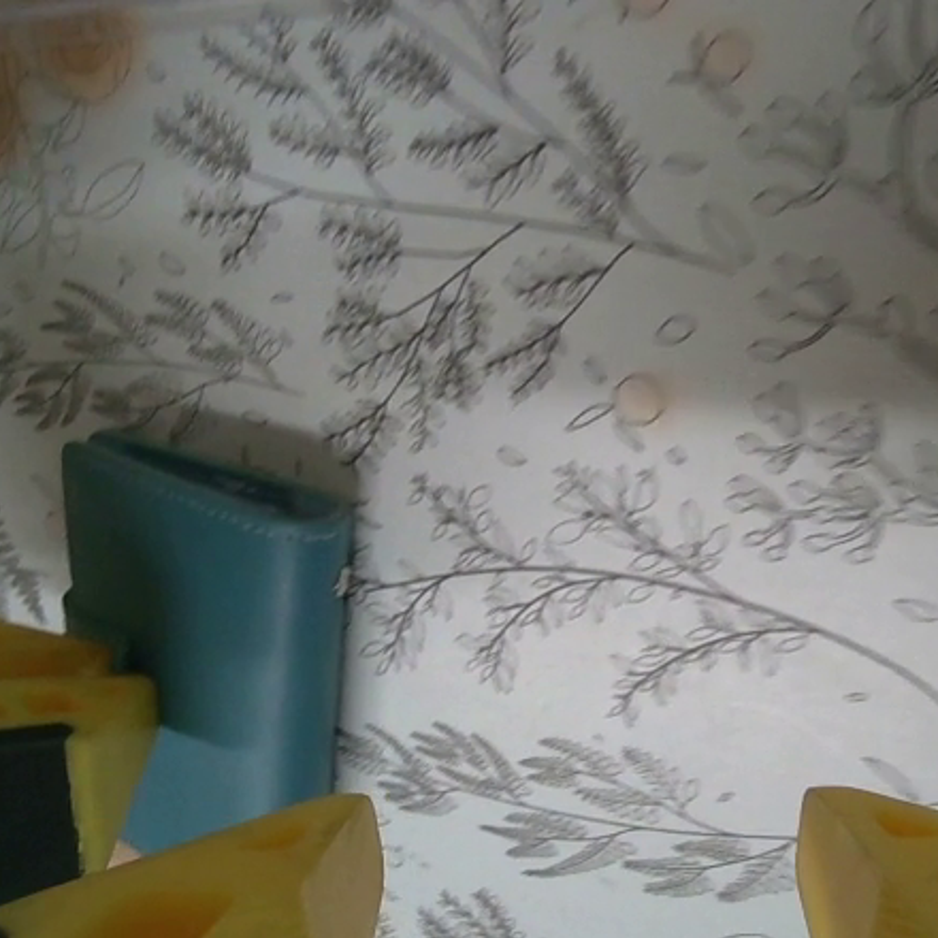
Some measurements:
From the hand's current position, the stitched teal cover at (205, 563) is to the left.
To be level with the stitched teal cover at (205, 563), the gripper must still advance 7.9 centimetres.
